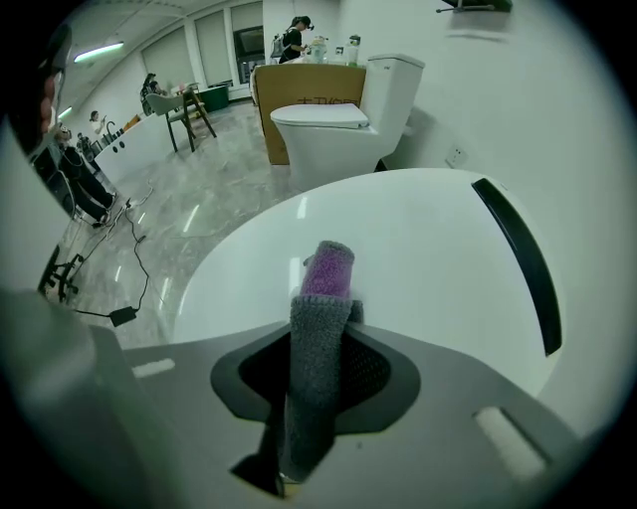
What's the depth to the grey-purple cloth near column 326, row 274 (centimetres)? approximately 9.4 centimeters
Which is closer: pixel column 299, row 219, pixel column 342, row 175? pixel column 299, row 219
Which of the two, pixel column 271, row 212 or pixel column 439, row 145, is further from the camera? pixel column 439, row 145
What distance is there between pixel column 258, row 279 and the grey-purple cloth near column 326, row 274 (centimetres)? approximately 8.8 centimeters
how far pixel column 381, row 169 from pixel column 299, row 219
(in centimetres) approximately 111.0 centimeters
